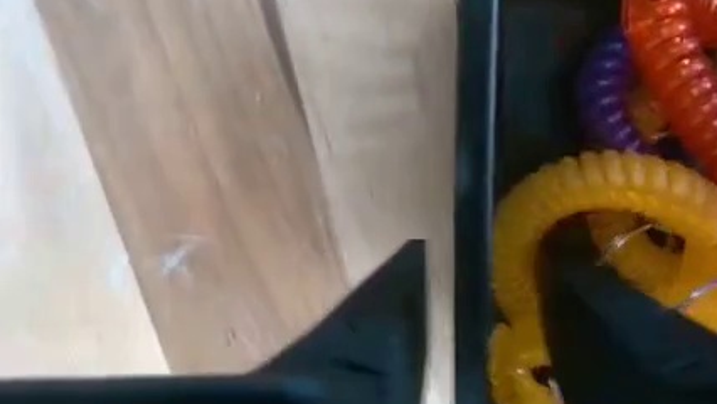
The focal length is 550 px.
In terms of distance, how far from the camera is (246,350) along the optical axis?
0.128m

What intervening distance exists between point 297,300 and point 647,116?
3.22 inches

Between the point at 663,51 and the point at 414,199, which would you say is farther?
the point at 414,199

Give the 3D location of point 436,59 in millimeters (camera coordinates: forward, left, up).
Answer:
(109, -16, 29)

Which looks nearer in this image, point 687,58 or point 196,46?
point 687,58

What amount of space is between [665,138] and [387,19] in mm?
58

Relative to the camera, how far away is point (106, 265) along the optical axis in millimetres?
123

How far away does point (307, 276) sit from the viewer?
0.402 ft

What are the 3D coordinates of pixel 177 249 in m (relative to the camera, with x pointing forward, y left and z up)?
(0.122, 0.037, -0.010)

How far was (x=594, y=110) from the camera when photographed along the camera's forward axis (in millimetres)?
97

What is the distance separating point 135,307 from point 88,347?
14 millimetres

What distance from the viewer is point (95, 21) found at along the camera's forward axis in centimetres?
11.0

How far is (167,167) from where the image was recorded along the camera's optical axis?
4.58 inches

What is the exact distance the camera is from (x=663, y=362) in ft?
0.188

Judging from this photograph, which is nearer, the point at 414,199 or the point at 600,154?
the point at 600,154

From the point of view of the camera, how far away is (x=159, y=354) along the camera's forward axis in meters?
0.129

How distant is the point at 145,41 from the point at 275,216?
1.67 inches

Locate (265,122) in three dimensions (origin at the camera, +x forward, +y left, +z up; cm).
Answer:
(11.3, 1.8, 1.6)

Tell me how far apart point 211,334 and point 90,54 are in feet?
0.204

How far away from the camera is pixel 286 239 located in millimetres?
120

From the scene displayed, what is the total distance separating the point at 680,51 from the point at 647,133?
17mm
